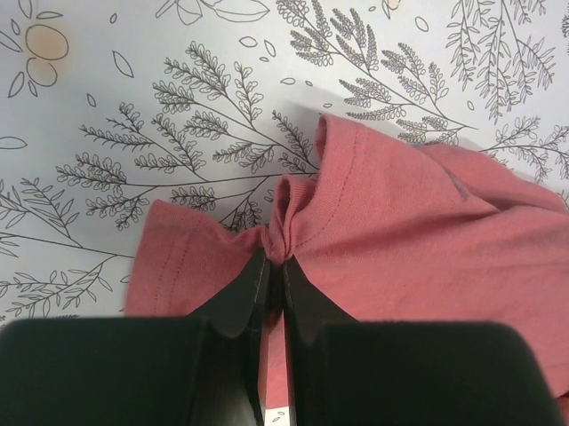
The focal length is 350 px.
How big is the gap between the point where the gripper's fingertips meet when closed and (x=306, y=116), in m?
0.06

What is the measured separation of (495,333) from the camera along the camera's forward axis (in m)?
0.03

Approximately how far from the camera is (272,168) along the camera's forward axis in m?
0.15

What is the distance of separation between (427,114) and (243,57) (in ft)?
0.29

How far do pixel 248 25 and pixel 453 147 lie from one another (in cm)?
11.1

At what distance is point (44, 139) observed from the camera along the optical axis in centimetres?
12.8

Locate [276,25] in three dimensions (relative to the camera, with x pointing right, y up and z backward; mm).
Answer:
(0, 74, -133)

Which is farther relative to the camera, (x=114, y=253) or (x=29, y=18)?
(x=114, y=253)

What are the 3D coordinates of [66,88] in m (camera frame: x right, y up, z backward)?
(-0.076, 0.046, -0.124)

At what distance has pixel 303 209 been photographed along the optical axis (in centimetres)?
13.1

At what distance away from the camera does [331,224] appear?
0.14m

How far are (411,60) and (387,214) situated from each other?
0.07 metres

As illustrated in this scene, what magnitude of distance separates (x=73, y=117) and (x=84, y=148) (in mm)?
12

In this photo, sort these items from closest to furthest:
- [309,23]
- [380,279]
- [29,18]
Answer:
[29,18] → [309,23] → [380,279]

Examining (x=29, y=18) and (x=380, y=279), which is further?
(x=380, y=279)

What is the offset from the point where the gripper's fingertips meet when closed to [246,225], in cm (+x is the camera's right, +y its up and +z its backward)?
(-1.3, 1.4, -1.2)

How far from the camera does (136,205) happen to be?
14.6 centimetres

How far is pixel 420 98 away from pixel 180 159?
0.365 feet

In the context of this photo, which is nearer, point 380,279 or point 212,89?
point 212,89

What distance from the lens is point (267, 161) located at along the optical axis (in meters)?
0.15

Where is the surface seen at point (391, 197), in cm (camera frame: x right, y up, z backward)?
(4.4, 0.7, -13.5)

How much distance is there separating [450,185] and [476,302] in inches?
3.10

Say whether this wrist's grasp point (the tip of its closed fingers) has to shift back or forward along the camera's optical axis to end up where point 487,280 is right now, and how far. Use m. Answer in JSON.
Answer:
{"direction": "forward", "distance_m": 0.028}

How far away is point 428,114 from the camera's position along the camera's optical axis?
163mm

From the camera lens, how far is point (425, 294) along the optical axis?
171 millimetres

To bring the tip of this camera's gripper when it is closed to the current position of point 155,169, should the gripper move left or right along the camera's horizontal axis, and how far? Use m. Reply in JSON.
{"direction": "left", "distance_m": 0.049}

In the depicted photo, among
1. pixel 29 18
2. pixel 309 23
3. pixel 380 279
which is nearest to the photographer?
pixel 29 18
